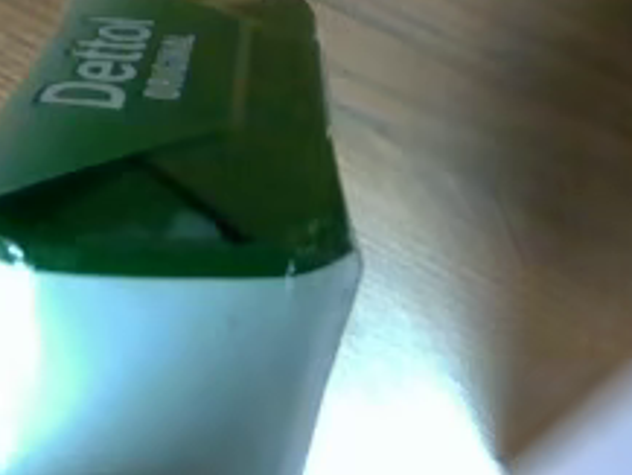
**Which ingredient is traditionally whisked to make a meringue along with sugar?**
Egg whites.

**how far away is the spot at column 473, row 91 from the camera in this shot
Reply in plain English.**
Its depth is about 17.6 centimetres.

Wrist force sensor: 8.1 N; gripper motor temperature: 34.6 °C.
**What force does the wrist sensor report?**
The wrist sensor reports a force of 8.1 N.

**Find the distance between the packet located at column 152, row 284 and the camera. Reply in plain English.**
The packet located at column 152, row 284 sits about 5.5 centimetres away.

**how far past the spot at column 21, row 50 is the spot at column 516, row 394, depth-wise
Reply in plain English.**
About 5.3 centimetres.

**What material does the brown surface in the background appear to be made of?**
It appears to be made of wood or a wood-effect material.

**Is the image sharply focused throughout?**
No, the image is rather blurry, particularly towards the lower right.

**Based on this photo, what's the distance between the spot at column 292, row 103 and the packet located at column 152, row 284? Reply in plain English.**
Close to 2.7 centimetres.

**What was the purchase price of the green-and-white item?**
The photo cannot show that.

